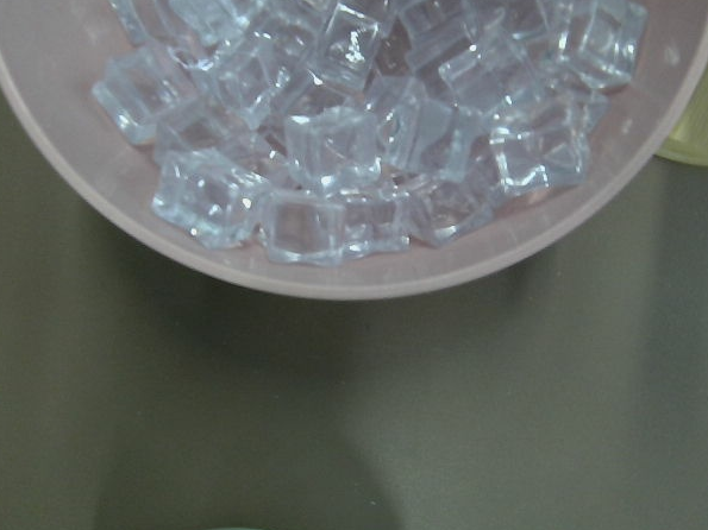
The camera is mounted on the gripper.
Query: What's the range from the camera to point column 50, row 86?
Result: about 15.8 cm
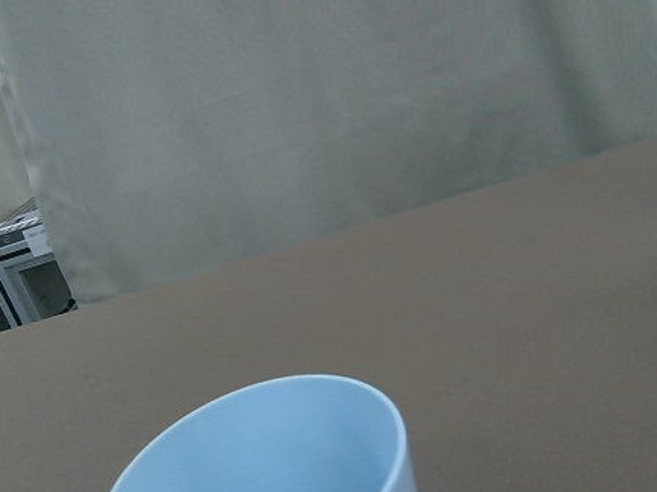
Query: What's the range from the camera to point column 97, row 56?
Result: about 107.4 cm
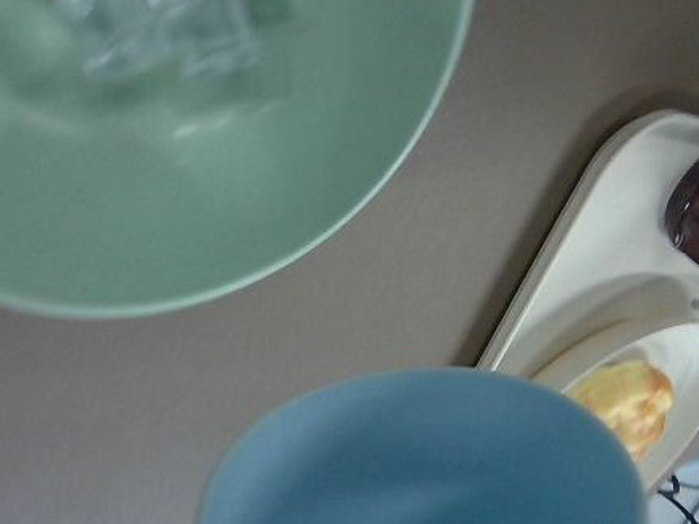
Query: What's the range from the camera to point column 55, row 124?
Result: about 20.3 cm
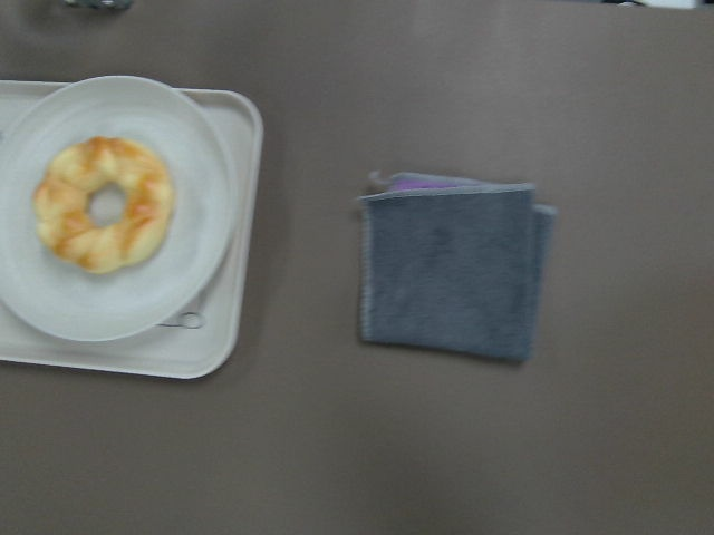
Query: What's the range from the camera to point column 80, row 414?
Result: about 39.1 cm
